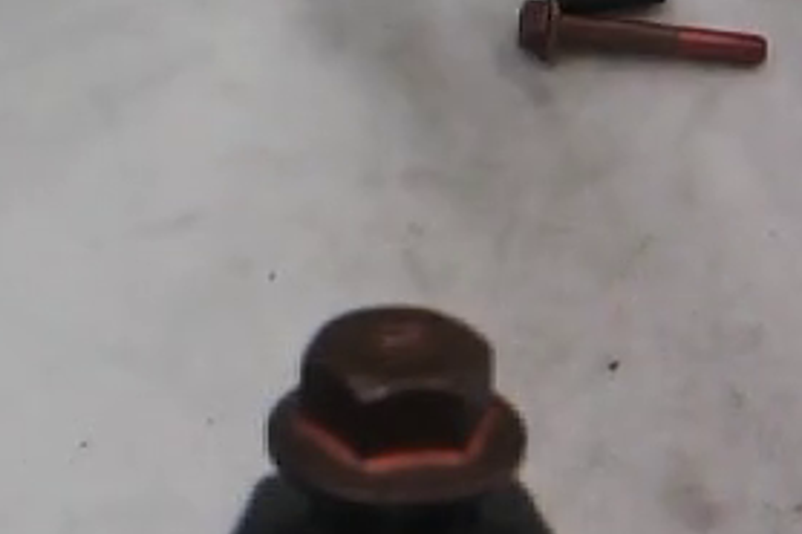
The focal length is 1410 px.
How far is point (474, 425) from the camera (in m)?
0.104
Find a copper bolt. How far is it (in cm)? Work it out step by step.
Position in the image: (546, 27)
Endpoints: (520, 29), (748, 33)
Span in the image = sqrt((748 - 520)**2 + (33 - 29)**2) = 228 px
True span ~ 6.9 cm
Depth = focal length * true span / span in the image = 1410 * 6.9 / 228 = 42.7 cm
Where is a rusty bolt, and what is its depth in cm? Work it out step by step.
Position in the image: (390, 422)
Endpoints: (278, 406), (512, 406)
Span in the image = 512 - 278 = 234 px
True span ~ 1.8 cm
Depth = focal length * true span / span in the image = 1410 * 1.8 / 234 = 10.8 cm
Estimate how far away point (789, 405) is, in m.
0.391
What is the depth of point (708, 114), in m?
0.421
